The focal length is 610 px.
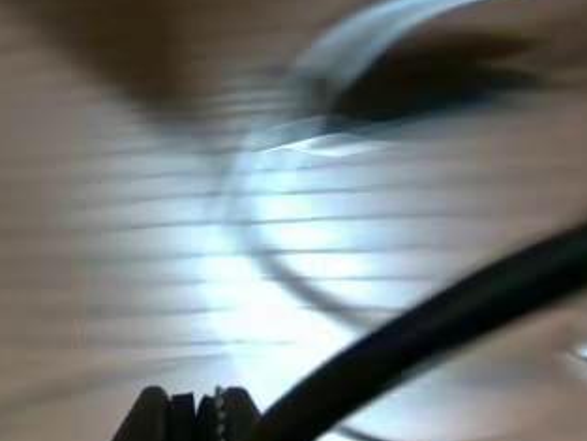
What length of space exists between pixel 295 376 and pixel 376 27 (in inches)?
3.47

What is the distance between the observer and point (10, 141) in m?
0.122

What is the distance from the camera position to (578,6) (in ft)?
0.395

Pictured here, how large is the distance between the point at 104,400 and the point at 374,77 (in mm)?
108

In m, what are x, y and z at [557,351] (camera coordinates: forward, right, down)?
(0.162, 0.064, 0.032)

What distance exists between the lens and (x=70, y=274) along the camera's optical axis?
139mm

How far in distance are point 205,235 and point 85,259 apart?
2.9 centimetres

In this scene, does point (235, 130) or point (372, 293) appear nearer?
point (235, 130)

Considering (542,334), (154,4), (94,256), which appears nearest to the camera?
(154,4)

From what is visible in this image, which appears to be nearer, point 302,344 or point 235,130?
point 235,130

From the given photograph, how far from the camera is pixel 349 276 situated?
146 millimetres

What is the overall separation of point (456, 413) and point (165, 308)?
0.270 feet

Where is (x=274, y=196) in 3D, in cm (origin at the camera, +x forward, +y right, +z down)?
(13.4, -0.5, -0.5)

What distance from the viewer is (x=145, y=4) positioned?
112mm

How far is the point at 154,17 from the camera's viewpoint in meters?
0.113

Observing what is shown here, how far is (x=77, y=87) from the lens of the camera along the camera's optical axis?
0.387 ft

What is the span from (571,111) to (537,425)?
3.47 inches

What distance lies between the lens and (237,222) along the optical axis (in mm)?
136

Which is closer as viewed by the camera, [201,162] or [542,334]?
[201,162]

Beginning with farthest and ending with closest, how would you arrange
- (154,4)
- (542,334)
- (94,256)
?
1. (542,334)
2. (94,256)
3. (154,4)

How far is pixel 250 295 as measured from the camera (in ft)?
0.480

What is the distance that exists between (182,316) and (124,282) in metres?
0.017

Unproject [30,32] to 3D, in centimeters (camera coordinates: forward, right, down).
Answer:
(11.2, -5.1, -3.7)
